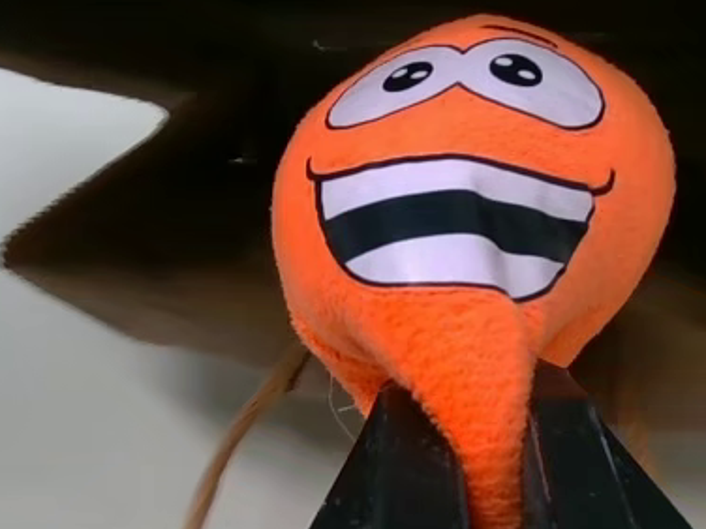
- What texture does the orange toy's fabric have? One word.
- Fuzzy
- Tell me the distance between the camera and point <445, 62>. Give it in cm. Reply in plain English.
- 11.5 centimeters or so.
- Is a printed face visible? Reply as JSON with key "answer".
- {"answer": "yes"}
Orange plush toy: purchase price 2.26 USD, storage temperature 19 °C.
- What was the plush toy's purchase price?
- The plush toy's purchase price was 2.26 USD.
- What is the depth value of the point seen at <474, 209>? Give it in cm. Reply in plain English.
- Looks like 8.9 centimeters.
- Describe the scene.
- A soft orange toy with a cartoon face, showing big white eyes and a wide open mouth, is held at dark gripper fingers at the bottom of the view. Behind it is a dark, shadowy area with a jagged brown edge, next to a pale surface. A thin brown cord-like strand runs down at the lower left.
